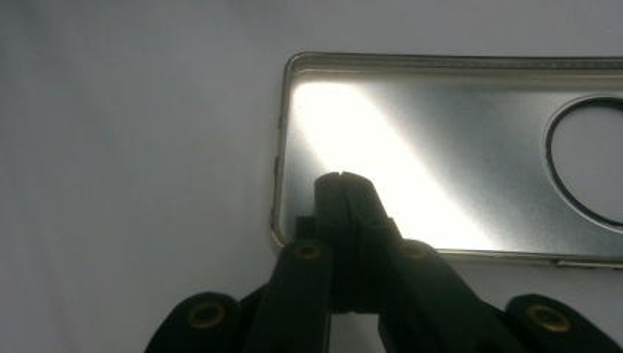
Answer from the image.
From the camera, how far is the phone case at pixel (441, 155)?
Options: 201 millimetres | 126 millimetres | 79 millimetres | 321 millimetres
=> 126 millimetres
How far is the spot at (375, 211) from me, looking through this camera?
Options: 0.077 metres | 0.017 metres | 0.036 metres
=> 0.077 metres
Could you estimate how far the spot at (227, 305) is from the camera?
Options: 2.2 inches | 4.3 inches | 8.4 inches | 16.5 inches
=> 2.2 inches
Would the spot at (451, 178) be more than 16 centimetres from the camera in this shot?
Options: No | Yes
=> No
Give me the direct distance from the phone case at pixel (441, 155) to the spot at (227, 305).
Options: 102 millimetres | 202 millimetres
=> 102 millimetres
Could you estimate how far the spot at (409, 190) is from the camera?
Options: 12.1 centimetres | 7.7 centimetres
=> 12.1 centimetres
